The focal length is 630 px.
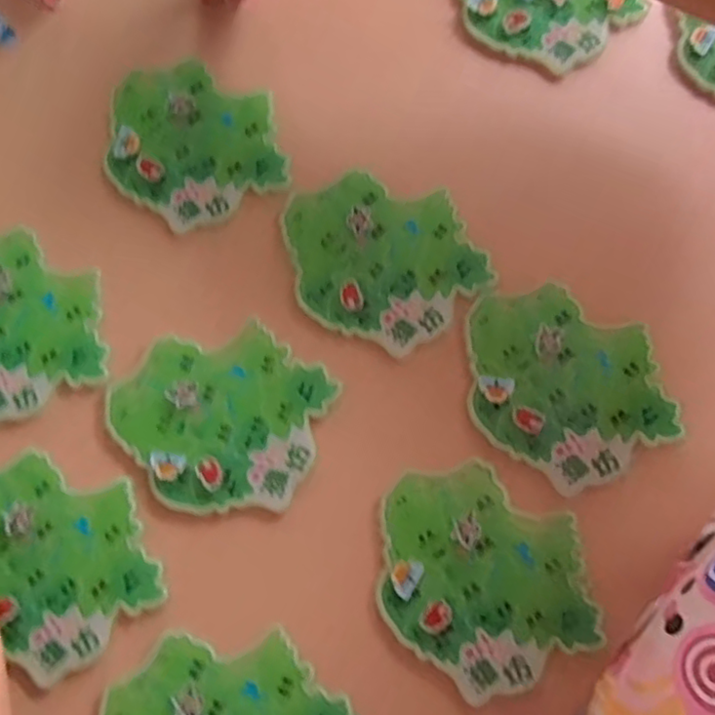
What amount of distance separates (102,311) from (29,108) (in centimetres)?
13.3

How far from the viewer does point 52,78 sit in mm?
361

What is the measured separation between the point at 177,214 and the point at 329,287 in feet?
0.314

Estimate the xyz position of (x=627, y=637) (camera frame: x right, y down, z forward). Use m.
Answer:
(0.128, 0.133, 0.310)

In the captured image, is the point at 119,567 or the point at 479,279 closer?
the point at 119,567

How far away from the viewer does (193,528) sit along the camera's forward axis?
1.031ft

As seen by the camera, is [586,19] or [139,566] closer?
[139,566]

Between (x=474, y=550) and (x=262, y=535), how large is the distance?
105 millimetres

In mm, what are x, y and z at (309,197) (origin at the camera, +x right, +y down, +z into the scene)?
(-27, -90, 352)

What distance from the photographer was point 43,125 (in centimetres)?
35.4

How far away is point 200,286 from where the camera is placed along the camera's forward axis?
13.38 inches

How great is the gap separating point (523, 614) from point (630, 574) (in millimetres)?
57

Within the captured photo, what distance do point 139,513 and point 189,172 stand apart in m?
0.189

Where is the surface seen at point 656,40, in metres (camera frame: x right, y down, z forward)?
(0.177, -0.188, 0.380)

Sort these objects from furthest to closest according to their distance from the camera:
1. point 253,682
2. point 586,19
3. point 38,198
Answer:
point 586,19
point 38,198
point 253,682

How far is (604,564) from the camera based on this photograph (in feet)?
1.044

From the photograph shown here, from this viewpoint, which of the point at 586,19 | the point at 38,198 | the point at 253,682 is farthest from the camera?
the point at 586,19

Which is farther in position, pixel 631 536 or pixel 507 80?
pixel 507 80

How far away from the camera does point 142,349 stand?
331mm

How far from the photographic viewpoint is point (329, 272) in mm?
344

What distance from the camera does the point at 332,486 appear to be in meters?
0.323

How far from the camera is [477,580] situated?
313mm

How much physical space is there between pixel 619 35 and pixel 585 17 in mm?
23
